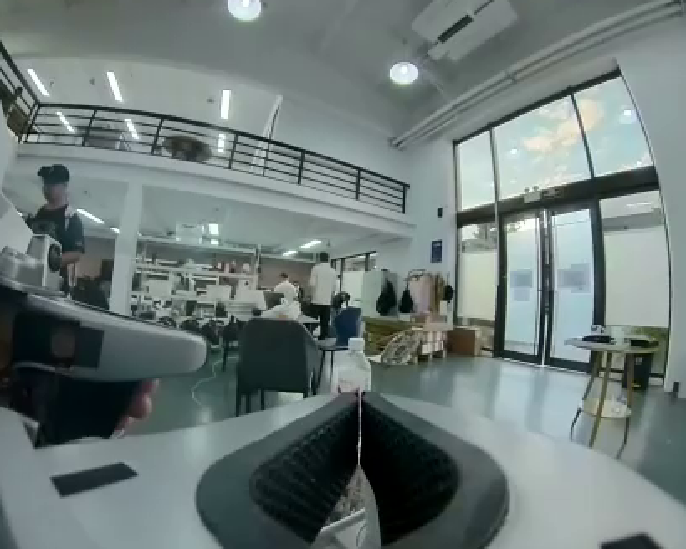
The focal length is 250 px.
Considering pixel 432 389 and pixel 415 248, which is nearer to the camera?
pixel 432 389

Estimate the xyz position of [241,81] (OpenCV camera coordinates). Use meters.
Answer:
(-1.798, -3.332, 3.616)

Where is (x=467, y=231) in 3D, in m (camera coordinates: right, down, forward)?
(2.315, -0.795, 4.356)

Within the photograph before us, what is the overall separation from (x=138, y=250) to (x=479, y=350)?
5638mm

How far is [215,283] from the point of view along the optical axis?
12.440 ft

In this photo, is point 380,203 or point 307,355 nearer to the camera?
point 307,355

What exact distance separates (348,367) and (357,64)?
5479 mm

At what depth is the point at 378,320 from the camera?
4073mm

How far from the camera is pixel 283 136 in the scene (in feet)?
13.915

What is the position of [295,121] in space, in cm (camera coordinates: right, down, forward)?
(-93.1, -289.4, 433.9)

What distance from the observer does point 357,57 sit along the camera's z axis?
3863 millimetres

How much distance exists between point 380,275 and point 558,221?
339.0 centimetres

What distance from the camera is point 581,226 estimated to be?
266.8 cm

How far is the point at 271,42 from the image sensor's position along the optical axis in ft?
11.530

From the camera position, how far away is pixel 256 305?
7.367ft

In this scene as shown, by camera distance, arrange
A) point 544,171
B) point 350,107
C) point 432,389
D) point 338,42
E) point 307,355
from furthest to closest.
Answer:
point 350,107 → point 338,42 → point 544,171 → point 432,389 → point 307,355

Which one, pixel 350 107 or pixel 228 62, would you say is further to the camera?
pixel 350 107

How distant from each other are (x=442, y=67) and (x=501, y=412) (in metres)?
5.443

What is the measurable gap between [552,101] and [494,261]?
2.993 metres

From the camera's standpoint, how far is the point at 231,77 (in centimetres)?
352.8

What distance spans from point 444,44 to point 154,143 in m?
4.806

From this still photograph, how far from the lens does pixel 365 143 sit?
4.972 metres

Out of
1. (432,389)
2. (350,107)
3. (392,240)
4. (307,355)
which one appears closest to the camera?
(307,355)
